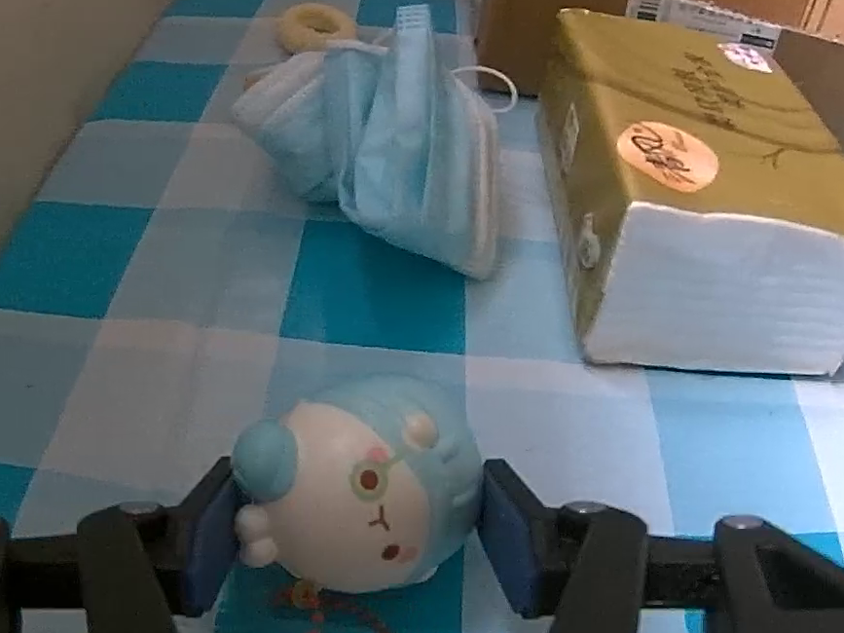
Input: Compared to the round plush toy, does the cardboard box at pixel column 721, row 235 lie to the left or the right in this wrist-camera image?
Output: Right.
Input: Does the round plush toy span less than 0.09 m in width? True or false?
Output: True.
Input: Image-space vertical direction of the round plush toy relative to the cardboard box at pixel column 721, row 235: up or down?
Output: Down.
